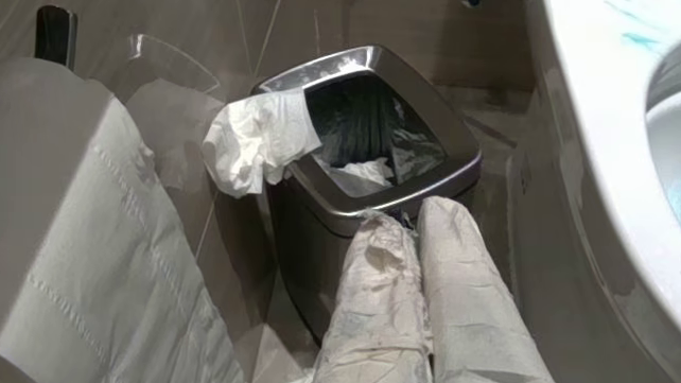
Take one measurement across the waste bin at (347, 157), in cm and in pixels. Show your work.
Actual size ~ 22.4 cm
Edges: (272, 227), (428, 83)
Apparent size = sqrt((428 - 272)**2 + (227 - 83)**2) = 212 px
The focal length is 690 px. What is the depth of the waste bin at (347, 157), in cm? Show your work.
Distance from the camera = focal length * actual size / apparent size = 690 * 22.4 / 212 = 72.9 cm
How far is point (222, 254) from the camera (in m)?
0.721
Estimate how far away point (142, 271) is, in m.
0.272
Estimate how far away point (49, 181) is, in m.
0.225
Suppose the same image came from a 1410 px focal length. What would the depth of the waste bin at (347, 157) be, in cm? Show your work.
Distance from the camera = focal length * actual size / apparent size = 1410 * 22.4 / 212 = 149.0 cm
